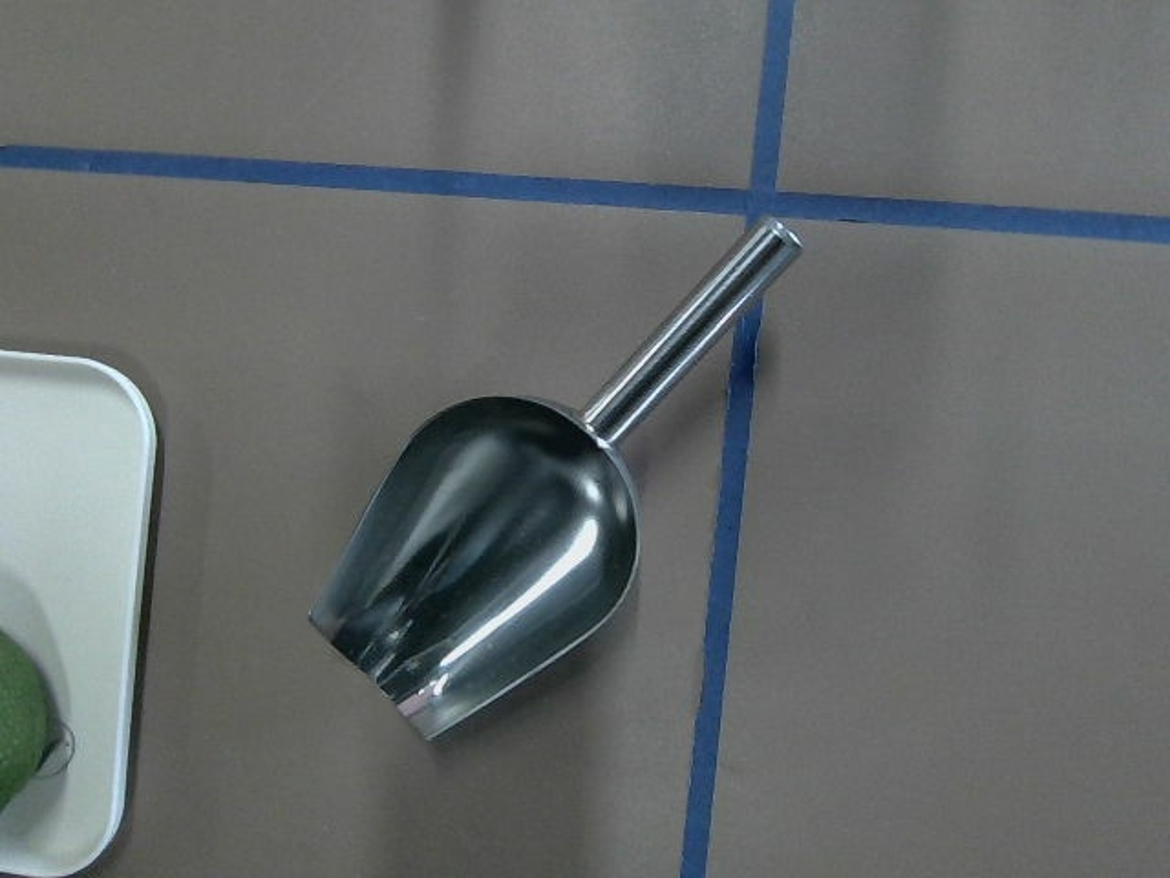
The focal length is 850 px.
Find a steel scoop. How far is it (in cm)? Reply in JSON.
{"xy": [489, 556], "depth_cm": 32.1}
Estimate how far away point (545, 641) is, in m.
0.319
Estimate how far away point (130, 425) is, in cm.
36.1
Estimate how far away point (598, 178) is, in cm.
34.0
